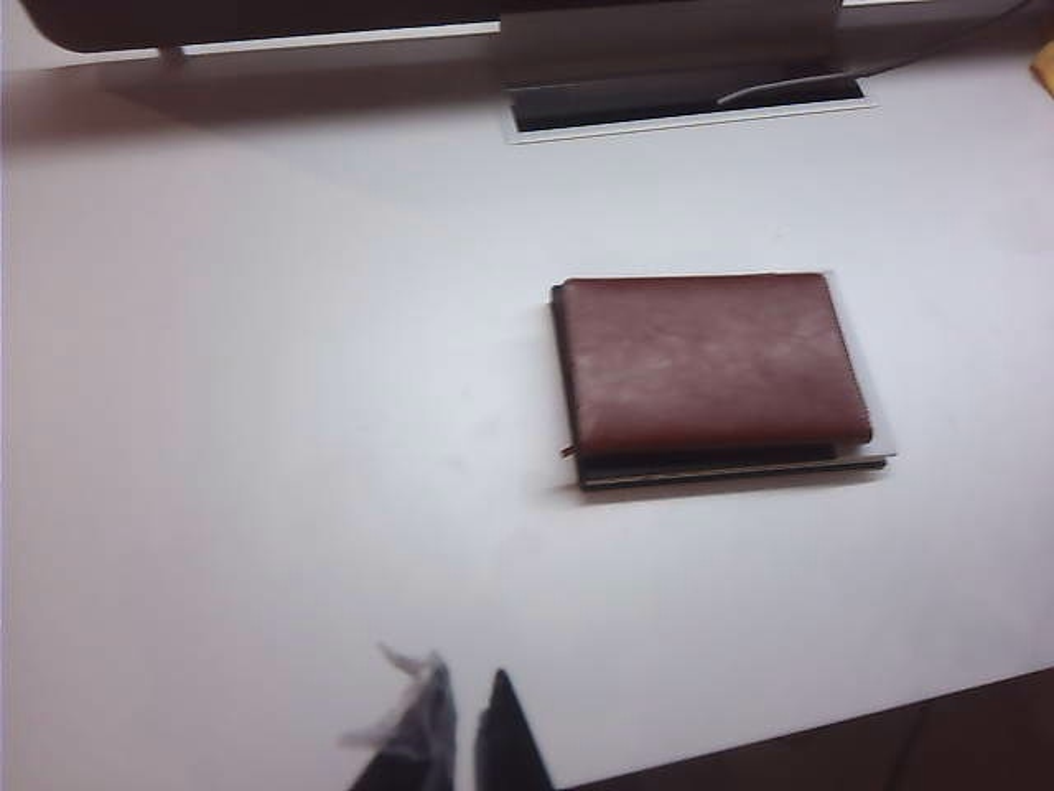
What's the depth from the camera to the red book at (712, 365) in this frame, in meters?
0.570 m
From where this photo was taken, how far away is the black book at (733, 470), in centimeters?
56.1 cm
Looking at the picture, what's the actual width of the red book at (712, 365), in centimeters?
22.3 cm
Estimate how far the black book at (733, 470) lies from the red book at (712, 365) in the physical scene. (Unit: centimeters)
8.1 cm
